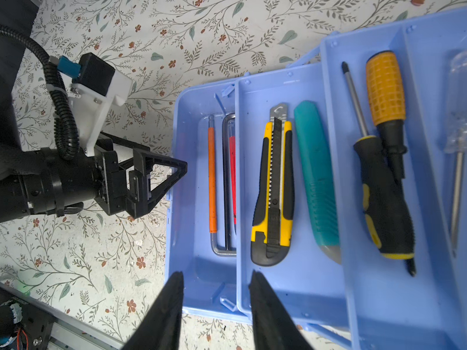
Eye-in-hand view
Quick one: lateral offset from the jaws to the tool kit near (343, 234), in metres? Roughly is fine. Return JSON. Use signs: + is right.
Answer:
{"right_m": 0.09}
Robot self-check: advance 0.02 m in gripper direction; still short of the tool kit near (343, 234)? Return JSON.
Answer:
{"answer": true}
